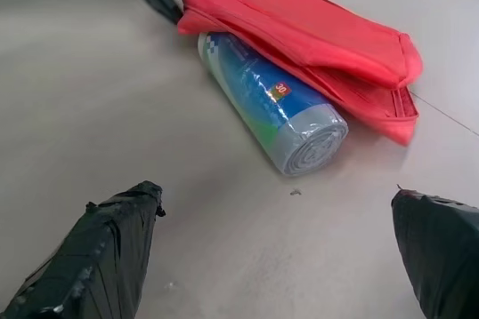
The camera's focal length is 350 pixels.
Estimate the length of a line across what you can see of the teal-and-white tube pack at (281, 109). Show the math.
True span ≈ 12.9 cm
Edge pixels: (218, 34), (326, 163)
Span in the image = sqrt((326 - 218)^2 + (163 - 34)^2) = 168 px
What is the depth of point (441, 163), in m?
0.289
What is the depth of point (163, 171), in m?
0.233
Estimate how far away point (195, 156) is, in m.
0.246
